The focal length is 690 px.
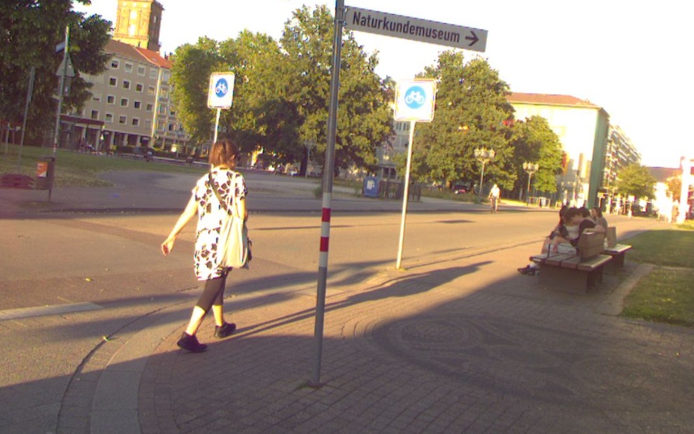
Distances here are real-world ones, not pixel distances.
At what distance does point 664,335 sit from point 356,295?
11.5 feet

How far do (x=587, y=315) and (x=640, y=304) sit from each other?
1.49 metres

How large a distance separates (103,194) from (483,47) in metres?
16.4

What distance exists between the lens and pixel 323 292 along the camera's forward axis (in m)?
8.95

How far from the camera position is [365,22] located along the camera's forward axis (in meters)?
4.62

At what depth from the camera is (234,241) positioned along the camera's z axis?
5.43m

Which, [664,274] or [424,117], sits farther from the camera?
[664,274]

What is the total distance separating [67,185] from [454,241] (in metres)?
11.3

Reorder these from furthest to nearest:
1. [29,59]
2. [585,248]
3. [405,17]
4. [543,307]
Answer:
[29,59], [585,248], [543,307], [405,17]

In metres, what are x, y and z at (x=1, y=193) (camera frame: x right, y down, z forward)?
(-8.07, -0.52, 15.61)

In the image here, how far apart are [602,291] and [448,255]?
3.91 m

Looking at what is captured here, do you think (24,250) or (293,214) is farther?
(293,214)

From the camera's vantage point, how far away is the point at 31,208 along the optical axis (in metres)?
14.1

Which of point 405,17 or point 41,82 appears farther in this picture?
point 41,82

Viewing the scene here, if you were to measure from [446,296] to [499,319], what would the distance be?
54.9 inches

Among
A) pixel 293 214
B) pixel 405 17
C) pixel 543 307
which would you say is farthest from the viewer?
pixel 293 214

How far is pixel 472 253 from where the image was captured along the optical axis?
15.6m

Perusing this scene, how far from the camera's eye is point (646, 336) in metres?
7.99

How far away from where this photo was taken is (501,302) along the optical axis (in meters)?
9.34

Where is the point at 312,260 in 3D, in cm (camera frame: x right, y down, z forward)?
(-60, 70, 1176)

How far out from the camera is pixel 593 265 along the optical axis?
33.7ft

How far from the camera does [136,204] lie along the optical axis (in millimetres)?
17775

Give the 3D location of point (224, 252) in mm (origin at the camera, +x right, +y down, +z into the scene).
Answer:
(-967, 261, 5376)
